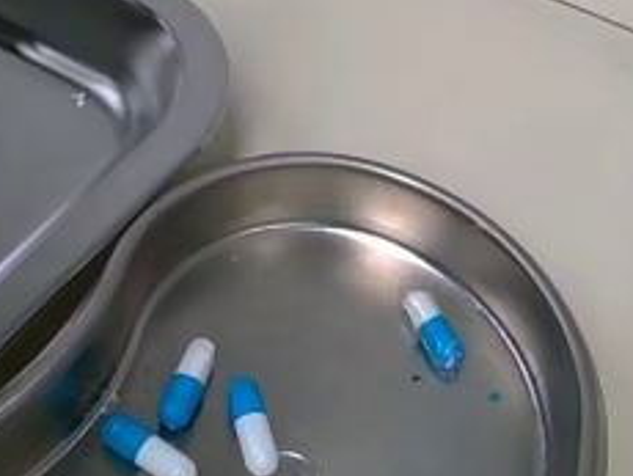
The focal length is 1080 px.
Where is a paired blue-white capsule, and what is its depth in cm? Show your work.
Pixel: (438, 342)
Opposite edges: (415, 292), (456, 373)
Apparent span = sqrt((456 - 415)**2 + (373 - 292)**2) = 91 px
True span ~ 2.1 cm
Depth = focal length * true span / apparent span = 1080 * 2.1 / 91 = 24.9 cm
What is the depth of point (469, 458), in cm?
22.7
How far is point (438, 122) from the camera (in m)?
0.294
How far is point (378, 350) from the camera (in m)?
0.246
